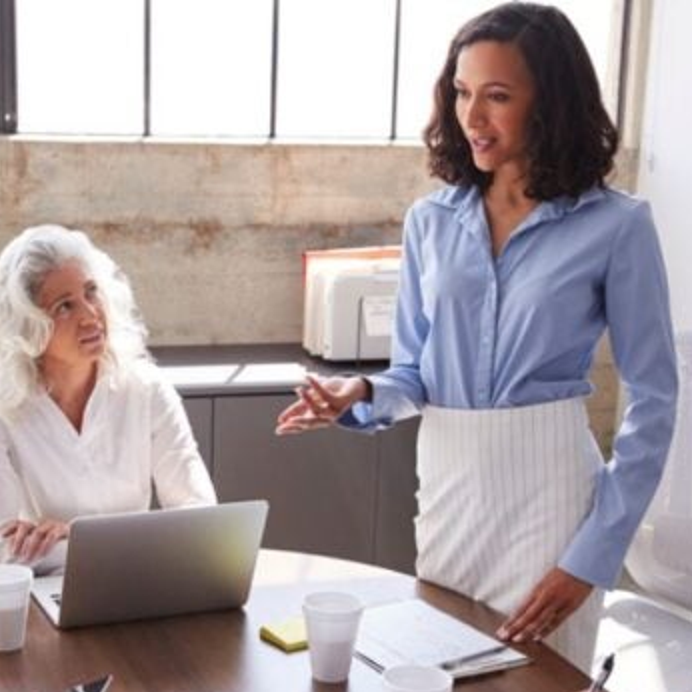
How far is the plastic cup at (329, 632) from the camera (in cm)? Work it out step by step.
Opposite edges: (335, 591), (318, 682)
Actual size ≈ 12.5 cm
Size in the image = √((335 - 318)² + (682 - 591)²) = 93 px
Focal length ≈ 1260 px
Depth = focal length × actual size / size in the image = 1260 × 12.5 / 93 = 169.4 cm
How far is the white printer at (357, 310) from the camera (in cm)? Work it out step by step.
Opposite edges: (351, 248), (351, 362)
Actual size ≈ 33.1 cm
Size in the image = 362 - 248 = 114 px
Depth = focal length × actual size / size in the image = 1260 × 33.1 / 114 = 365.8 cm
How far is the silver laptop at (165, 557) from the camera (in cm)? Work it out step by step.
Opposite edges: (35, 580), (259, 552)
Actual size ≈ 33.0 cm
Size in the image = √((259 - 35)² + (580 - 552)²) = 226 px
Depth = focal length × actual size / size in the image = 1260 × 33.0 / 226 = 184.0 cm
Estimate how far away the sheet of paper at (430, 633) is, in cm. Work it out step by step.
Opposite edges: (355, 642), (528, 656)
Actual size ≈ 25.1 cm
Size in the image = √((528 - 355)² + (656 - 642)²) = 174 px
Depth = focal length × actual size / size in the image = 1260 × 25.1 / 174 = 181.8 cm
